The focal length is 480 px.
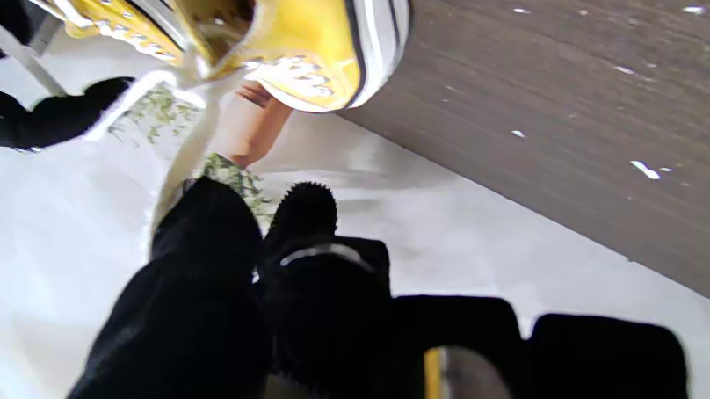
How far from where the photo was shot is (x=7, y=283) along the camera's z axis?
59.7cm

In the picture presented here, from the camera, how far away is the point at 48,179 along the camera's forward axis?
0.61m

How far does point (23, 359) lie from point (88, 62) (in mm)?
384

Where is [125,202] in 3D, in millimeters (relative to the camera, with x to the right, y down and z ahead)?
(-282, 4, 582)

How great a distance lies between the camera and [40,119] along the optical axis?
0.22 meters

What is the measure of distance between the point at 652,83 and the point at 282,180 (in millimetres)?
415

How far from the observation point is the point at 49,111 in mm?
224

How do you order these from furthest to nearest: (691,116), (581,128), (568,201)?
(568,201) → (581,128) → (691,116)

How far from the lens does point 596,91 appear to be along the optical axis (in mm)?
178

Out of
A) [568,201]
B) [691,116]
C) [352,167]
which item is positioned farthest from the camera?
[352,167]

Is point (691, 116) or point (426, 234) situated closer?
point (691, 116)

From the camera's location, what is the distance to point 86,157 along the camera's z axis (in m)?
0.61

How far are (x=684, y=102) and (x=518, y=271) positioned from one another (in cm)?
29.5

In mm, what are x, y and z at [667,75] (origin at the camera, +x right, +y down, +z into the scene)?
(93, -37, 143)

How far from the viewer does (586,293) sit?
0.41 metres

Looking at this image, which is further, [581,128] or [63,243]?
[63,243]

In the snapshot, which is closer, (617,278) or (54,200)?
(617,278)

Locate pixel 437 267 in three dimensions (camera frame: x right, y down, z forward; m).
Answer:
(0.077, 0.064, 0.454)

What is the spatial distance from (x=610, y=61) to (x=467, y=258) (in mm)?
309

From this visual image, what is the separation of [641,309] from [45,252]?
2.140 feet

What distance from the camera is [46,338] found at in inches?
21.98

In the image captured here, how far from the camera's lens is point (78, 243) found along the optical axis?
584mm

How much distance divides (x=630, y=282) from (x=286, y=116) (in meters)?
0.37
